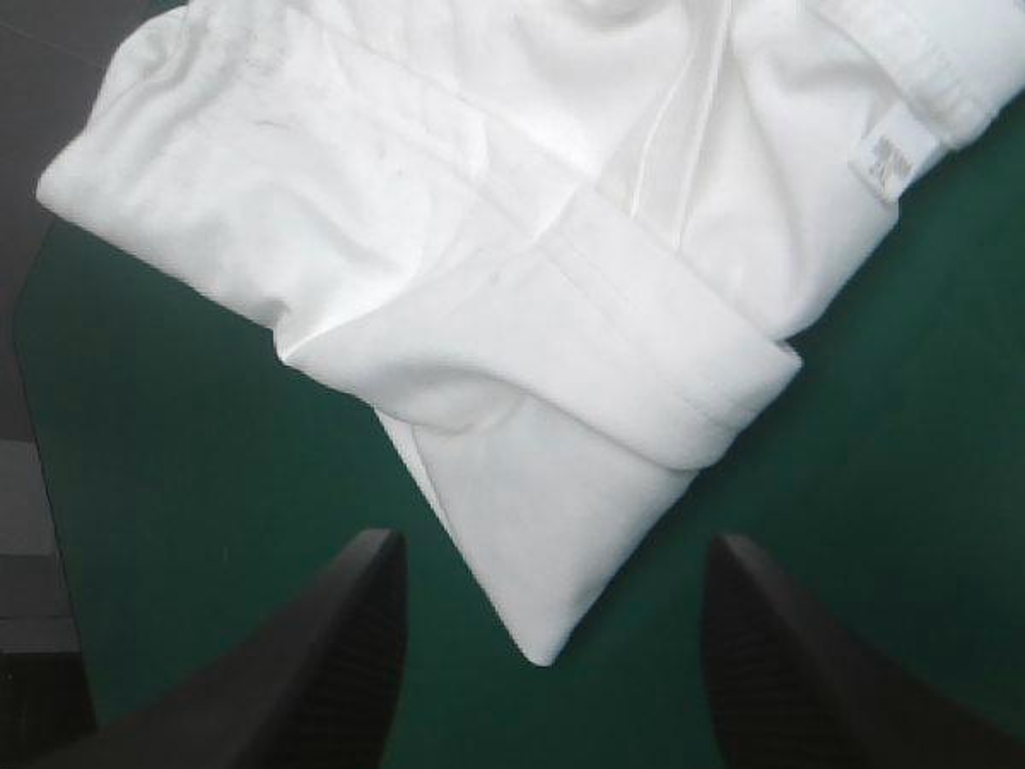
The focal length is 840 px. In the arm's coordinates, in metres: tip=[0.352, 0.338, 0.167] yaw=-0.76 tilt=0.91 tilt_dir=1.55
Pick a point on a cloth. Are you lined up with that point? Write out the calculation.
Cloth: at (540, 226)
Going straight down, the gripper lands at: (796, 599)
Error right in the picture ≈ -0.058 m
Error up in the picture ≈ 0.096 m
Picture right, in the arm's axes = (cos(yaw), sin(yaw)) = (cos(-0.76), sin(-0.76)) = (0.725, -0.689)
Picture up, in the arm's axes = (-sin(yaw), cos(yaw)) = (0.689, 0.725)
Move = error right × picture right + error up × picture up = -0.058 × (0.725, -0.689) + 0.096 × (0.689, 0.725) = (0.024, 0.110) m
Goal = tip + move = (0.352, 0.338) + (0.024, 0.110) = (0.376, 0.448) m
Distance to move = √(0.024² + 0.110²) = 0.113 m
Lined up (within 0.02 m)? 0.113 ≥ 0.02, so no
